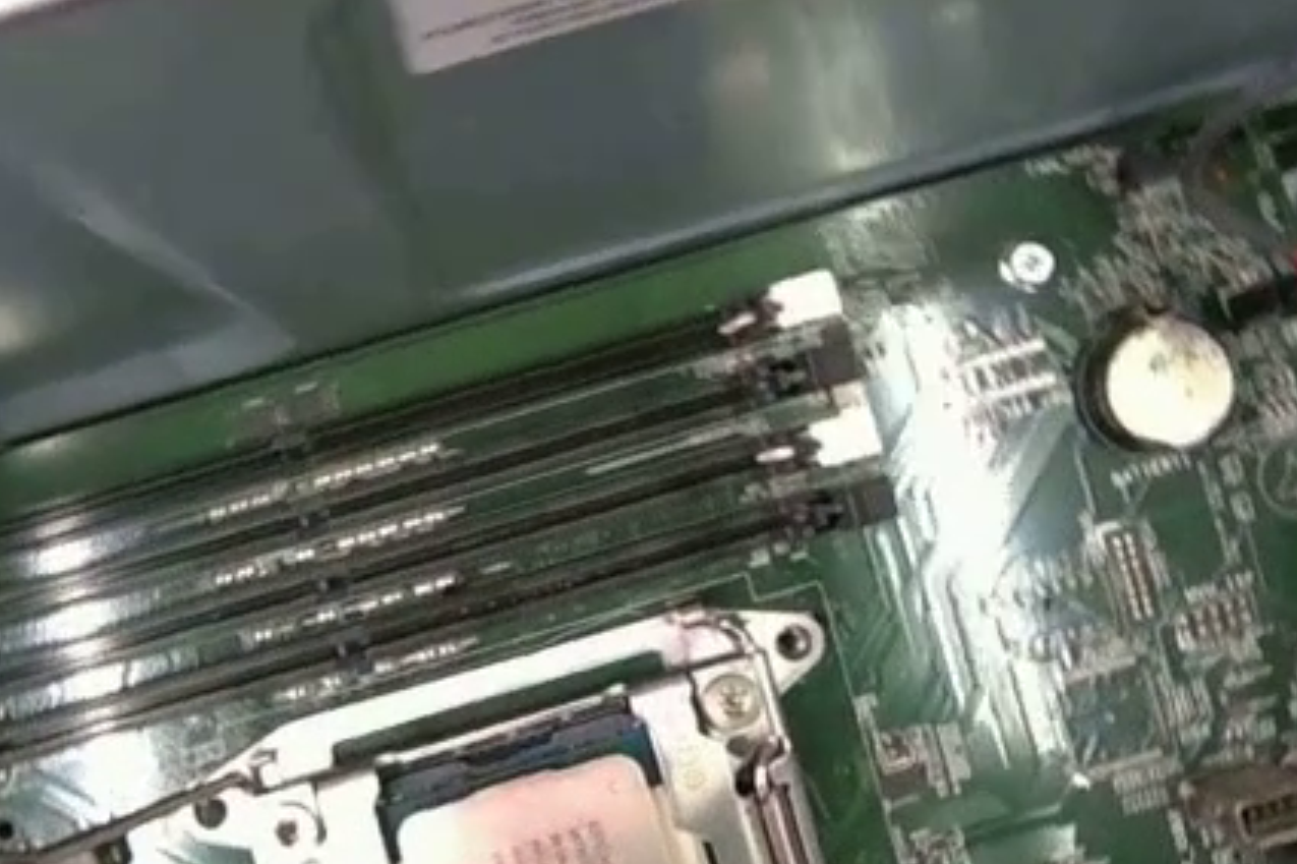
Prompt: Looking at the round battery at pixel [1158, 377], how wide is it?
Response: Somewhere near 2.3 cm.

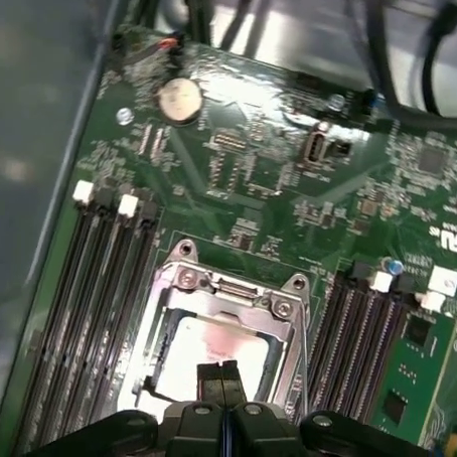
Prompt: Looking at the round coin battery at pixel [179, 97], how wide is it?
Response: Somewhere near 2.1 cm.

